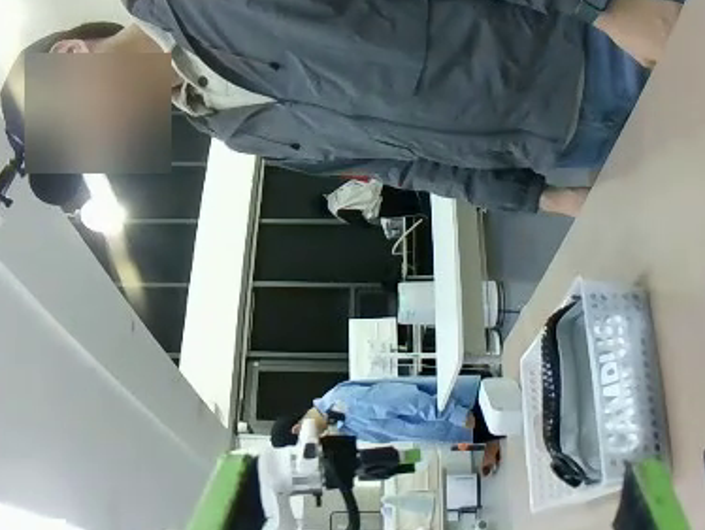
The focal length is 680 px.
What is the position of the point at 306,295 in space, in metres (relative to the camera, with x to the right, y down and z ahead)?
(-0.390, 0.253, 5.702)

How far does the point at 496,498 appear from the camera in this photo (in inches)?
185.03

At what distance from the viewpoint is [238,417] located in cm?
550.6

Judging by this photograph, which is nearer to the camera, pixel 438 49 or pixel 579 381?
pixel 579 381

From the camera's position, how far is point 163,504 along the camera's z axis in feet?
13.241

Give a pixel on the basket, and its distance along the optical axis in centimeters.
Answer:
(596, 395), 59.5 centimeters

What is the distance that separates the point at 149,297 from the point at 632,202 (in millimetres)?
5041

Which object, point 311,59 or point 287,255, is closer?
point 311,59

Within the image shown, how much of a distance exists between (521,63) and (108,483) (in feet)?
10.604

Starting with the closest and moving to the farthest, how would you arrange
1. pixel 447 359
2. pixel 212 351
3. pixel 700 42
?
pixel 700 42
pixel 447 359
pixel 212 351

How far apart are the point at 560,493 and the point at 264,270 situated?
508.4 cm

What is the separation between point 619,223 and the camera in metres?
0.728

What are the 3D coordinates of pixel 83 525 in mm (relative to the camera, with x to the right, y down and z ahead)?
(-1316, 1253, 2962)

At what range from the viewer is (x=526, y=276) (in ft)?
12.163

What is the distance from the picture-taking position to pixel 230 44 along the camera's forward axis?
2.604ft

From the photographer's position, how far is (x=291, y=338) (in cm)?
563.5

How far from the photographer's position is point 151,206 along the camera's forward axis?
5419 millimetres

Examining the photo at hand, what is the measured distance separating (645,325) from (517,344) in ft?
2.115
